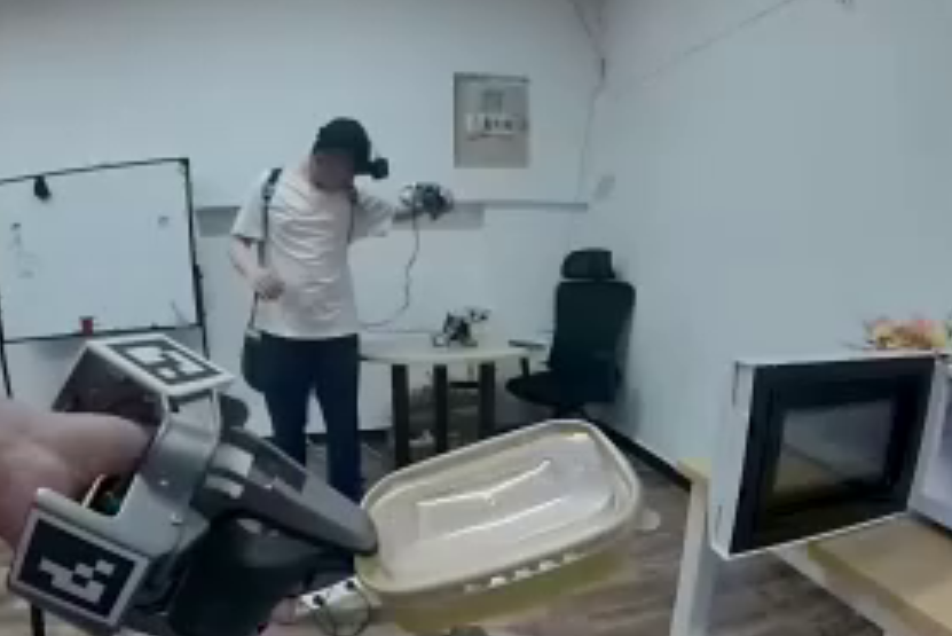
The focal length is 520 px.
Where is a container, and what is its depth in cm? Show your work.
Location: (503, 503)
Edges: (356, 577), (640, 482)
Apparent span = sqrt((640 - 356)**2 + (577 - 482)**2) = 299 px
Actual span ~ 16.5 cm
Depth = focal length * actual span / apparent span = 520 * 16.5 / 299 = 28.7 cm
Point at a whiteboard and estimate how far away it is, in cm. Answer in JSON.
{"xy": [94, 252], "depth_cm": 234.9}
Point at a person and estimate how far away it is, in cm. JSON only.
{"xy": [311, 293], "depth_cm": 179.9}
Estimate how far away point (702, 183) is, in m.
2.153
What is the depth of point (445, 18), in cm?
265.6
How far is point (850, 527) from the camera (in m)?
0.584
